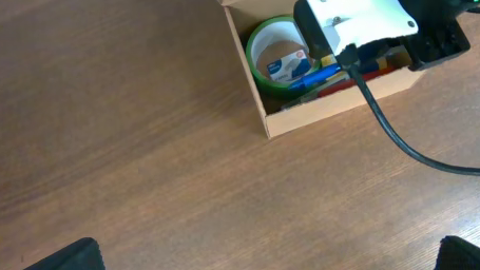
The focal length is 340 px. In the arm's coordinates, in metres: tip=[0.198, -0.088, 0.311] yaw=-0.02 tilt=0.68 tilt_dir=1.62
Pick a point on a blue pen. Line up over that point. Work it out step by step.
Blue pen: pixel (319, 76)
Spot straight below the gripper: (288, 222)
Gap right in the picture ~ 0.035 m
Gap up in the picture ~ 0.157 m
Picture right, in the arm's axes = (cos(yaw), sin(yaw)) = (cos(-0.02), sin(-0.02)) = (1.000, -0.020)
Picture up, in the arm's axes = (-sin(yaw), cos(yaw)) = (0.020, 1.000)
Move = gap right * picture right + gap up * picture up = 0.035 * (1.000, -0.020) + 0.157 * (0.020, 1.000) = (0.038, 0.156) m
Target = tip + move = (0.198, -0.088) + (0.038, 0.156) = (0.236, 0.068) m
Length of the move = sqrt(0.038**2 + 0.156**2) = 0.161 m
Already lined up (within 0.02 m)? 0.161 >= 0.02, so no
